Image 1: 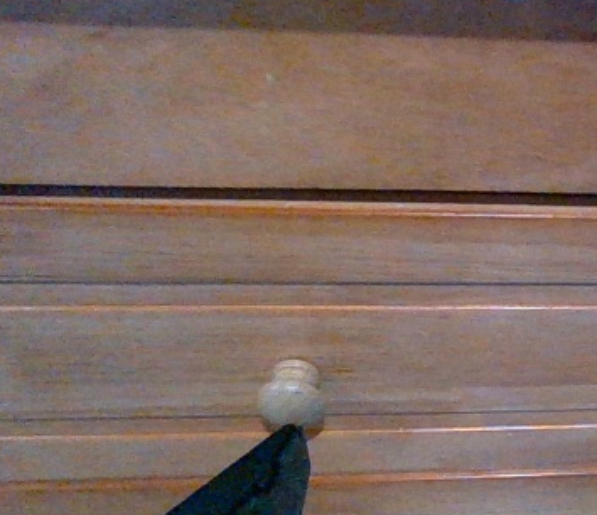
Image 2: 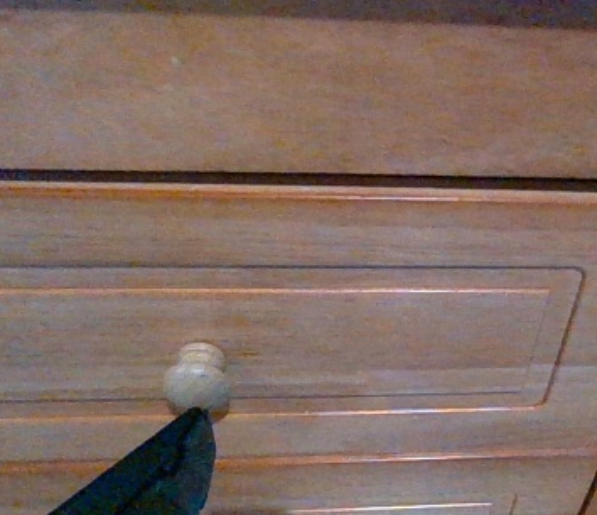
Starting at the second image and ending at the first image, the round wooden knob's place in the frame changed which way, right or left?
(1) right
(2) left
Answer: 1
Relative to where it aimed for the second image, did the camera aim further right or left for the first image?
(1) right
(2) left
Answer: 2
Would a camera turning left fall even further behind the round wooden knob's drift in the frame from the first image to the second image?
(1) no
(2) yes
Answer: 1
